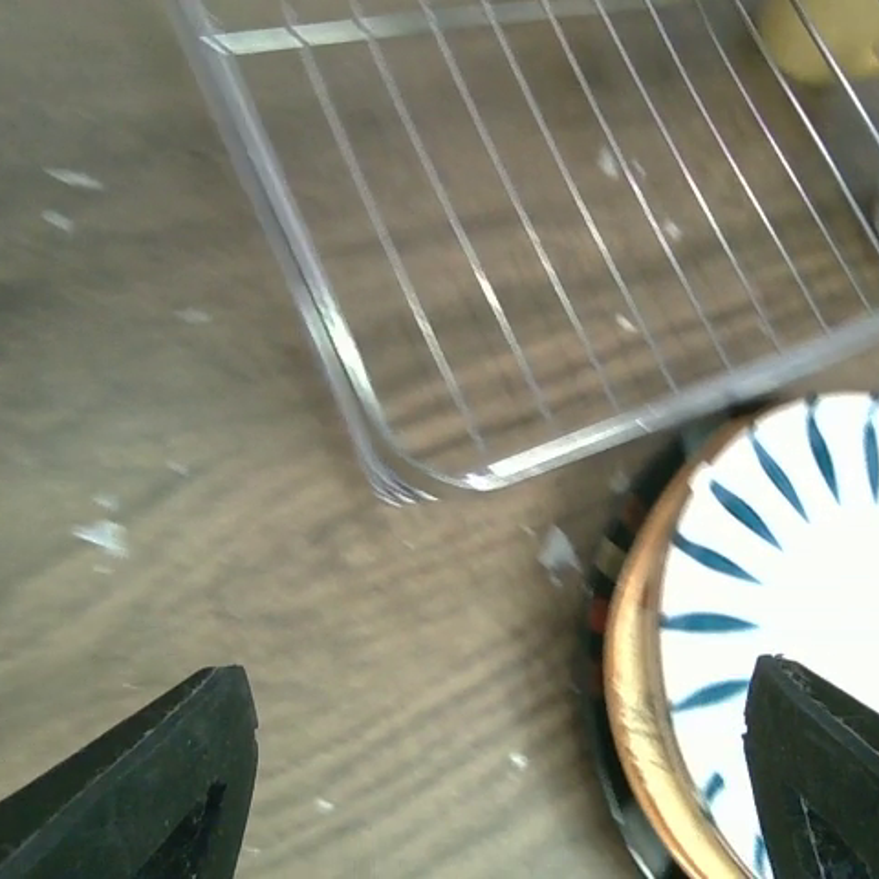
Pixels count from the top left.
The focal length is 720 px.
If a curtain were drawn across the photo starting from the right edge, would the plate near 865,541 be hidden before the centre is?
yes
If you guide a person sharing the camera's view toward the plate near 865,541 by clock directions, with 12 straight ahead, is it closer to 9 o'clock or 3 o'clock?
3 o'clock
